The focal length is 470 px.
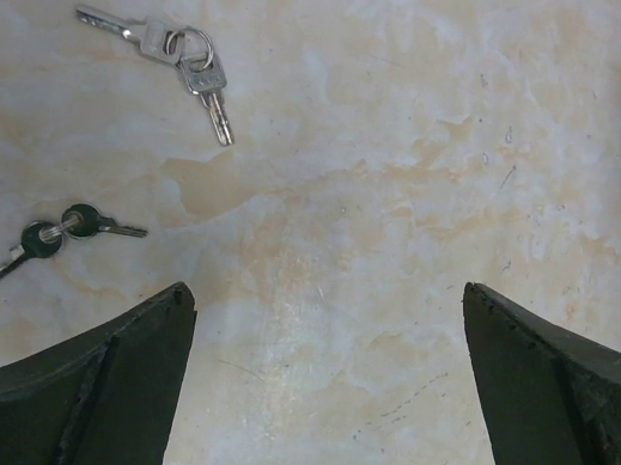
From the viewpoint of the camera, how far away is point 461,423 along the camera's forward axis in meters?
0.276

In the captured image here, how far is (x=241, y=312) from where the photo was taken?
21.7 centimetres

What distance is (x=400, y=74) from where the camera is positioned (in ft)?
0.823

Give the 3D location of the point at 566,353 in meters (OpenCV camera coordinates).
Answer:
(0.049, 0.023, 0.087)

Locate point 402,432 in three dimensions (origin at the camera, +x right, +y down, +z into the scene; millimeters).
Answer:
(52, 112, 258)

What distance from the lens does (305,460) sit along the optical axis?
0.764 feet

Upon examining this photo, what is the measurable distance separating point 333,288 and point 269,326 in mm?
38

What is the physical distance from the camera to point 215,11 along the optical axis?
0.209 metres

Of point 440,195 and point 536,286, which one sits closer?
point 440,195

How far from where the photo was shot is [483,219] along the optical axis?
279 millimetres

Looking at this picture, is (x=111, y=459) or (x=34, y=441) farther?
(x=111, y=459)

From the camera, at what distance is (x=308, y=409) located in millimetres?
233

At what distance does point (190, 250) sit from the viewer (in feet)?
0.679

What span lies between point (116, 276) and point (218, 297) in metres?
0.044

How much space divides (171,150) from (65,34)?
0.191 ft

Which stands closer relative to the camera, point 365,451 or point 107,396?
point 107,396

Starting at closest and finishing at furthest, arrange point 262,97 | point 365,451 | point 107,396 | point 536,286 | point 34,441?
point 34,441, point 107,396, point 262,97, point 365,451, point 536,286

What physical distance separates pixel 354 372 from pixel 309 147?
0.387 ft

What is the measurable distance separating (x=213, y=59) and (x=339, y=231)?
0.100 metres

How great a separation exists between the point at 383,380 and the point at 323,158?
0.123 meters

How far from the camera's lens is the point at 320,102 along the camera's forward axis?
231 millimetres

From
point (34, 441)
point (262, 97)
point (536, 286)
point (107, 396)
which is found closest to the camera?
point (34, 441)

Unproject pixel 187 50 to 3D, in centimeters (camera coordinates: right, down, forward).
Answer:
(-5.3, -7.9, 20.4)
